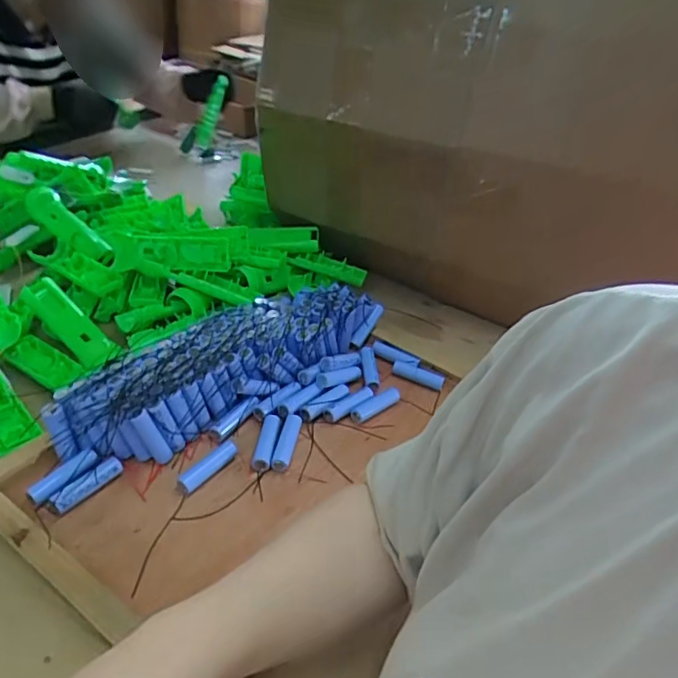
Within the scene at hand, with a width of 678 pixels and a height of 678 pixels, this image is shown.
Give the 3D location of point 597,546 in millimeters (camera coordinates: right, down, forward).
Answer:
(100, 80, 212)

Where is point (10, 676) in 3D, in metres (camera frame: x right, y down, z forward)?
(-0.234, 0.241, 0.394)

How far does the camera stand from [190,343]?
0.601m

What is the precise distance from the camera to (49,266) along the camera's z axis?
76.8 cm

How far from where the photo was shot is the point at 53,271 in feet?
2.497

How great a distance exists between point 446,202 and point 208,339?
1.139 feet

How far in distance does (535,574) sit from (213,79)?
1157 mm

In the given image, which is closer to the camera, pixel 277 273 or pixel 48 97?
pixel 277 273

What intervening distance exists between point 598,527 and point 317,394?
43.5 cm

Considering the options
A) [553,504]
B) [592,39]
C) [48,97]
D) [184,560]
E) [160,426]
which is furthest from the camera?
[48,97]

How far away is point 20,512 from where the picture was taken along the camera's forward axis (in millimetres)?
468

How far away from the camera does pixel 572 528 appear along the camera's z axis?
0.738 feet

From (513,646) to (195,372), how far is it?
1.362ft

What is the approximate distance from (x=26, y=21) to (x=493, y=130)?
1.039 m

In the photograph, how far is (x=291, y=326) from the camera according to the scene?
649 millimetres

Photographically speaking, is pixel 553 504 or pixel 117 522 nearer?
pixel 553 504

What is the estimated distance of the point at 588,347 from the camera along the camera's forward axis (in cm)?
25.5

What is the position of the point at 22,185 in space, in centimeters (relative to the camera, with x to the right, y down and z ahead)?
(-49.2, -23.8, 85.8)

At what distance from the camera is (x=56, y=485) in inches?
19.67

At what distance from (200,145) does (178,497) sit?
942 mm

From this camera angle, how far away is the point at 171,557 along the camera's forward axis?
0.470 m

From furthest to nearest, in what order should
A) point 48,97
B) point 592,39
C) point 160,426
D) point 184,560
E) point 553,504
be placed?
point 48,97, point 592,39, point 160,426, point 184,560, point 553,504

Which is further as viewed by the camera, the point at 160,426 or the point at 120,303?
the point at 120,303
